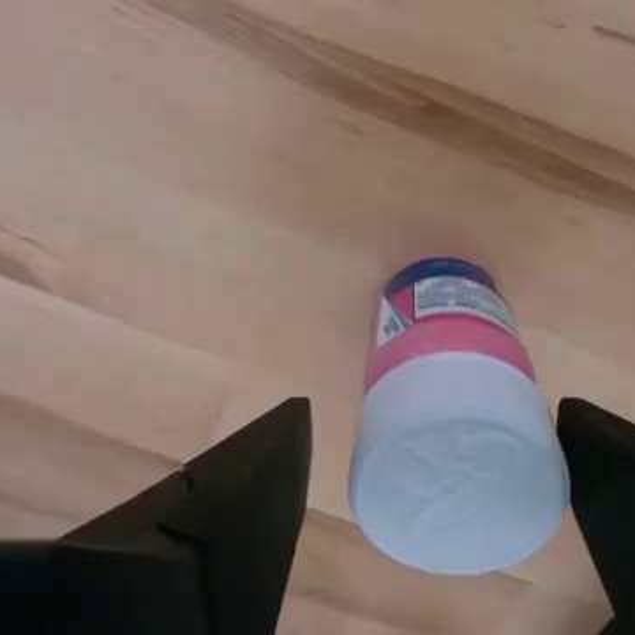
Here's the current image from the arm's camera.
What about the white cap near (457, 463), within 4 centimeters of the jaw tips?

Yep

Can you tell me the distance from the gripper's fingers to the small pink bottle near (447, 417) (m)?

0.019 meters

